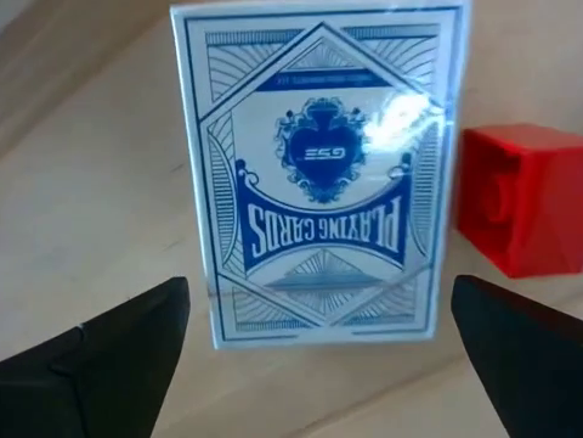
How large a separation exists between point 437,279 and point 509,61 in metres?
0.062

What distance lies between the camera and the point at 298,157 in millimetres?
96

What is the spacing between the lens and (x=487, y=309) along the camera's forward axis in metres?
0.091

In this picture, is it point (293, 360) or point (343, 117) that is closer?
point (343, 117)

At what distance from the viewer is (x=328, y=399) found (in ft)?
0.489

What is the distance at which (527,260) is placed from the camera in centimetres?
9.4

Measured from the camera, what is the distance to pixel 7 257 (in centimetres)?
12.5

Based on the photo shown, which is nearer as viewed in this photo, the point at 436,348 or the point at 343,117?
the point at 343,117

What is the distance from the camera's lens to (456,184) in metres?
0.119

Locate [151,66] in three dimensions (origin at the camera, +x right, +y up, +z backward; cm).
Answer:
(-3.8, 4.1, -10.6)

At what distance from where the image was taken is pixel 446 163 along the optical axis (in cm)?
9.7

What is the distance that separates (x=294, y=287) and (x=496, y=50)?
0.277ft

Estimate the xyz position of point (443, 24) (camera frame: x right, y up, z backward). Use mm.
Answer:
(33, 42, -86)

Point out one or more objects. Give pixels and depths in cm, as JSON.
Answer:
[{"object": "red brick", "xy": [535, 198], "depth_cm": 8.9}]

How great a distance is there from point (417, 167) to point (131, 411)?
0.272 feet

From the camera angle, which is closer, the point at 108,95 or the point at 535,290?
the point at 108,95

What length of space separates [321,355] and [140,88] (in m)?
0.106

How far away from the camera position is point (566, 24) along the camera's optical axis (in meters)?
0.104
